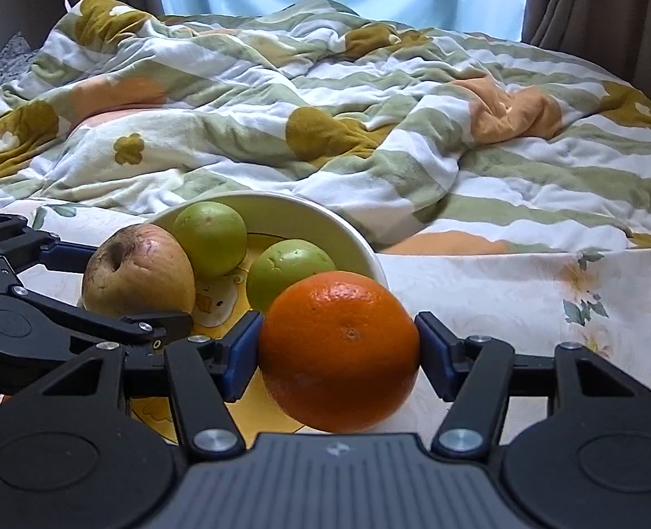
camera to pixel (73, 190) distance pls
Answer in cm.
63.2 cm
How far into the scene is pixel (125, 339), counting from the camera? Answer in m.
0.162 m
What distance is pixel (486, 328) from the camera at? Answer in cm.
24.3 cm
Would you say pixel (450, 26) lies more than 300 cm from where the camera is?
no
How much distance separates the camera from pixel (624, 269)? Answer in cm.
24.9 cm
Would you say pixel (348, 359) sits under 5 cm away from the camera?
no
